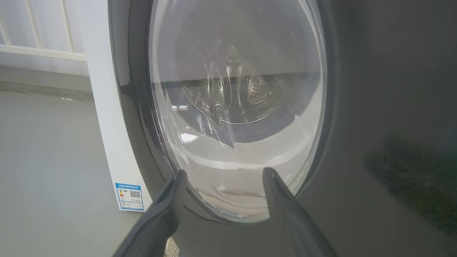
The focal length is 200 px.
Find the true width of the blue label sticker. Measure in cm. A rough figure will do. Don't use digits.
seven centimetres
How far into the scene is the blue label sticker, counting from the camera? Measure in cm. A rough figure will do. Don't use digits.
fifty-four centimetres
